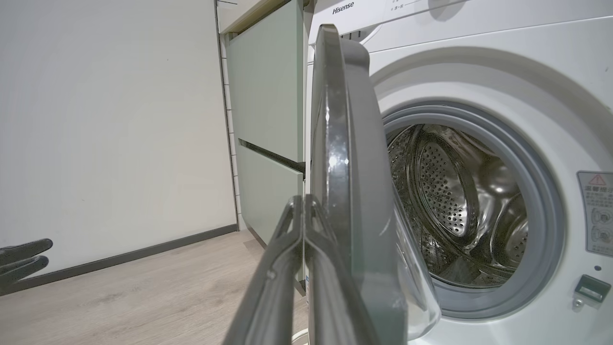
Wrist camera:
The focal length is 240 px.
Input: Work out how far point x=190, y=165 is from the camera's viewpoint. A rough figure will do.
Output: It's about 106 centimetres away.
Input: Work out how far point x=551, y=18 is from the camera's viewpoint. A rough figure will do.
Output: It's about 20 centimetres away.
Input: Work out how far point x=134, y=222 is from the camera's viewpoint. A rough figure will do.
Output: It's about 99 centimetres away.
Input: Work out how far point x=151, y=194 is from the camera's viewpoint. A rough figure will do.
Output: It's about 100 centimetres away.
